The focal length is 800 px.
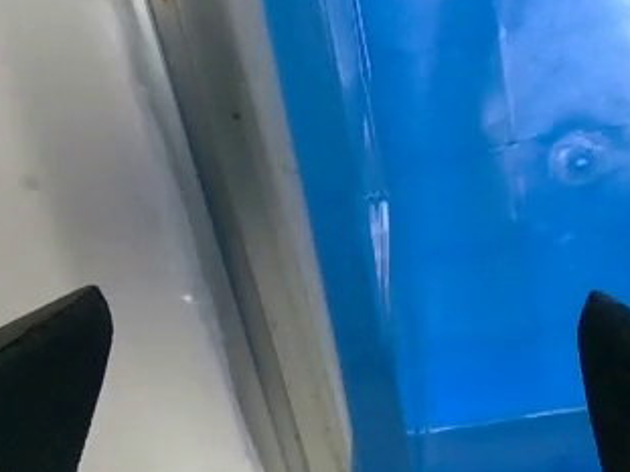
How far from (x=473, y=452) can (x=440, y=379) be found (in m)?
0.03

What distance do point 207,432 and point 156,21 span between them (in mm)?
144

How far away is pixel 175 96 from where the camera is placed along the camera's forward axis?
248mm

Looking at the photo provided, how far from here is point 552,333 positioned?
268 millimetres

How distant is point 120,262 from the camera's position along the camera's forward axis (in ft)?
0.88

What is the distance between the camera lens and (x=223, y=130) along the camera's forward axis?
251 millimetres

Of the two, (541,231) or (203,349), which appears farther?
(203,349)

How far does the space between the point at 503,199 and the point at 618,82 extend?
51 mm

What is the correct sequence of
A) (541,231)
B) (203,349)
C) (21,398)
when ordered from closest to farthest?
(21,398)
(541,231)
(203,349)

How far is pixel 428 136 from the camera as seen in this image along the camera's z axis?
0.25 metres

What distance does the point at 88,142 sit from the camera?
253 millimetres

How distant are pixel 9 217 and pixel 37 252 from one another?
1.4 centimetres

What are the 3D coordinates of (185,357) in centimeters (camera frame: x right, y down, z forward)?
(-4.4, 4.2, 27.9)

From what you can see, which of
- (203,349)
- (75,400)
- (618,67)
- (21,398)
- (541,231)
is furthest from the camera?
(203,349)

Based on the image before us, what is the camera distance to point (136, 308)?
27.3cm

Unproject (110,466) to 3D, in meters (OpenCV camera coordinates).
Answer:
(-0.074, 0.084, 0.297)

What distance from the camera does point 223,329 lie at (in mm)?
275

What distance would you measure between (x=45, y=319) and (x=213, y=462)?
0.18 meters

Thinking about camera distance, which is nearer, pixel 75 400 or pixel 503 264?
pixel 75 400

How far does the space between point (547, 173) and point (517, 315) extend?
51mm

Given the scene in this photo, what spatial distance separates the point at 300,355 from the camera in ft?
0.91

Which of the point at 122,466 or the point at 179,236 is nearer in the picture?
the point at 179,236

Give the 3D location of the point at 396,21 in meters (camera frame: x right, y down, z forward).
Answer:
(0.024, -0.064, 0.234)
